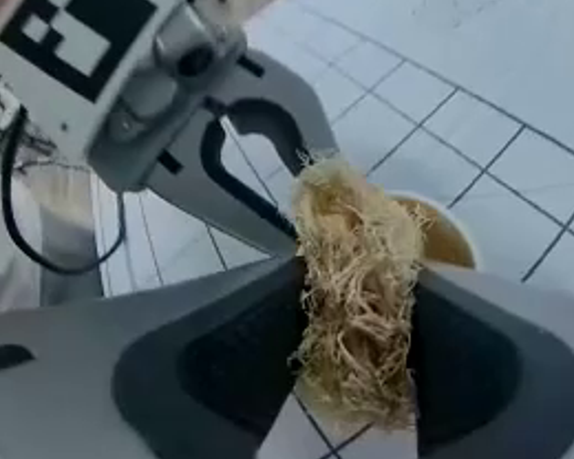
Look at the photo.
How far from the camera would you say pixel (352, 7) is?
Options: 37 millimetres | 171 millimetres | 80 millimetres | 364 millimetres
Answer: 364 millimetres
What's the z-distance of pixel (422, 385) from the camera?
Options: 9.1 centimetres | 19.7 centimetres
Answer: 9.1 centimetres
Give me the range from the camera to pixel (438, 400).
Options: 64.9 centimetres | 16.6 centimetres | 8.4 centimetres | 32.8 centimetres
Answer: 8.4 centimetres
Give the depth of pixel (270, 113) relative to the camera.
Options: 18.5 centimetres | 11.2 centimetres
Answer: 18.5 centimetres
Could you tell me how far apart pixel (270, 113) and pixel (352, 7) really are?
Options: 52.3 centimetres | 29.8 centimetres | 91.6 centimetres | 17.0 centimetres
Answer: 29.8 centimetres
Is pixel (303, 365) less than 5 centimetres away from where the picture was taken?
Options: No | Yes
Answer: No
